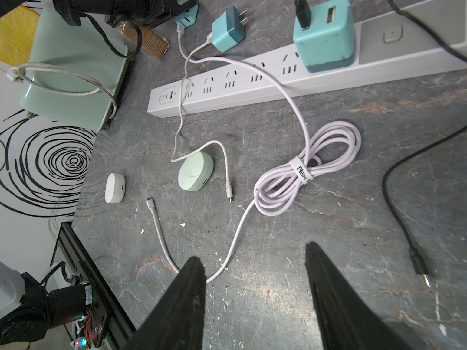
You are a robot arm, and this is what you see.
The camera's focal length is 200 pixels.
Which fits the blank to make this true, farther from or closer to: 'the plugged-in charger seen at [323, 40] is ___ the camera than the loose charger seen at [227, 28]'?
closer to
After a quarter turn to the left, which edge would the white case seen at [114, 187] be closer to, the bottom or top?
bottom
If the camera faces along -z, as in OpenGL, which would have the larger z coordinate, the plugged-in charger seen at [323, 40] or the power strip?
the plugged-in charger
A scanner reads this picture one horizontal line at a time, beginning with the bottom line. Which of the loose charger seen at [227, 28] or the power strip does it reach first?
the power strip
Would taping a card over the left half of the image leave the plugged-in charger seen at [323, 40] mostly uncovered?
yes
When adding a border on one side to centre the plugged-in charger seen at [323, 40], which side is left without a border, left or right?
left
